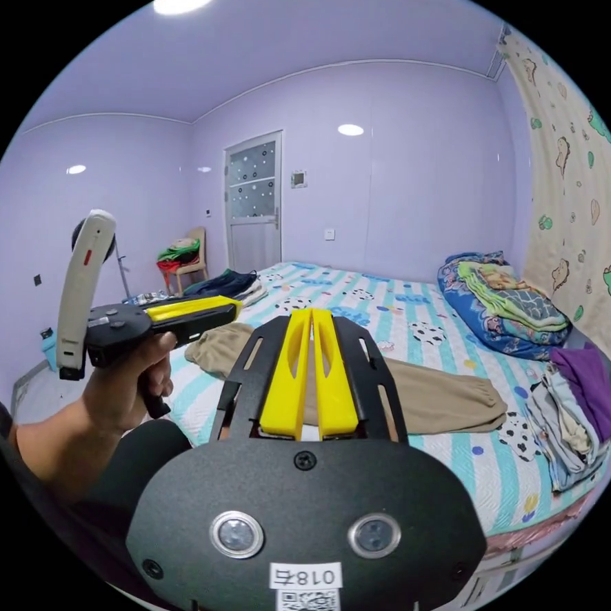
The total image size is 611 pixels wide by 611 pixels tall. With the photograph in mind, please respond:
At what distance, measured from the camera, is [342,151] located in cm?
139.0

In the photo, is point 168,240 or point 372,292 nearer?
point 372,292

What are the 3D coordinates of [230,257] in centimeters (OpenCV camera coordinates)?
(-100.1, -64.3, 245.2)

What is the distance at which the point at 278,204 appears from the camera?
1863mm

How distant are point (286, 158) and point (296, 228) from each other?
29.41 inches

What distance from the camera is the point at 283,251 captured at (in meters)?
2.03

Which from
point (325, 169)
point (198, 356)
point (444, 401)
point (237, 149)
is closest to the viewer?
point (444, 401)

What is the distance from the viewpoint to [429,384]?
47.7cm

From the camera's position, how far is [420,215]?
130.9 centimetres

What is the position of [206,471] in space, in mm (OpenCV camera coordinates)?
(-28, 46, 38)

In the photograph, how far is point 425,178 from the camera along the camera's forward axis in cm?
117.6

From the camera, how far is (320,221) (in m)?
1.73

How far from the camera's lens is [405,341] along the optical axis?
70.6 centimetres

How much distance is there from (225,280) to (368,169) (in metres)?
1.43

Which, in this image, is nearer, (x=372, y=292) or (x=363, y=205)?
(x=372, y=292)

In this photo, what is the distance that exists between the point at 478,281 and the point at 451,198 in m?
0.78

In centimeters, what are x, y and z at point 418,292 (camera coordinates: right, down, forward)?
(82.1, -10.2, 126.3)

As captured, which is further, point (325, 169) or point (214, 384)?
point (325, 169)

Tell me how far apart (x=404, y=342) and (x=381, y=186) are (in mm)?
1337

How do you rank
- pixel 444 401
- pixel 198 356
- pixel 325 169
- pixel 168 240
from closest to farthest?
pixel 444 401 < pixel 198 356 < pixel 325 169 < pixel 168 240

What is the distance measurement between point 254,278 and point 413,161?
5.043 feet

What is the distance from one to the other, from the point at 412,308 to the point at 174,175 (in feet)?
11.24

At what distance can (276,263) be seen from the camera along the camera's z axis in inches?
83.90
